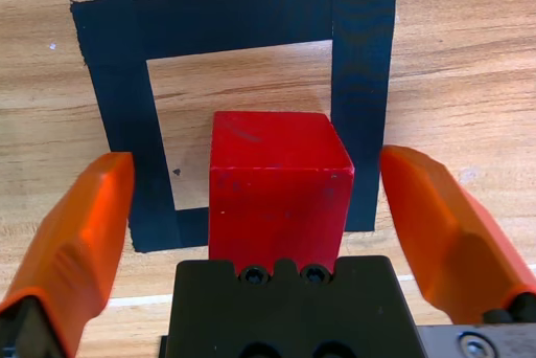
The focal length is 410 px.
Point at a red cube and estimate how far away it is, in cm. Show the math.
Position in the image: (277, 181)
Opposite edges: (209, 191), (350, 194)
Span in the image = √((350 − 209)² + (194 − 191)²) = 141 px
Physical span ≈ 3.8 cm
Distance = focal length × physical span / span in the image = 410 × 3.8 / 141 = 11.0 cm
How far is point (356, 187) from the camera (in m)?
0.16
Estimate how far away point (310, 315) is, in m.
0.07
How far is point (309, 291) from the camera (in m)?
0.07
